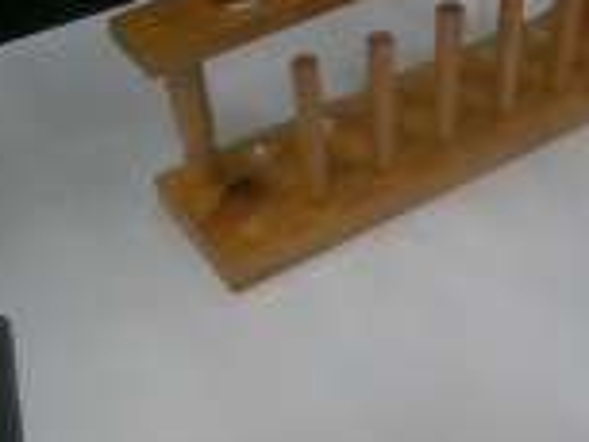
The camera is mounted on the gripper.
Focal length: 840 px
(1) Which is more close to camera, pixel (x=417, y=409) or pixel (x=560, y=128)?
Solution: Pixel (x=417, y=409).
(2) What distance separates pixel (x=563, y=28) from pixel (x=510, y=136)?
Solution: Around 0.048 metres.
(3) Range to pixel (x=98, y=105)?
Solution: Around 0.420 metres.
(4) Report the depth value at pixel (x=55, y=55).
Solution: Around 0.463 metres.
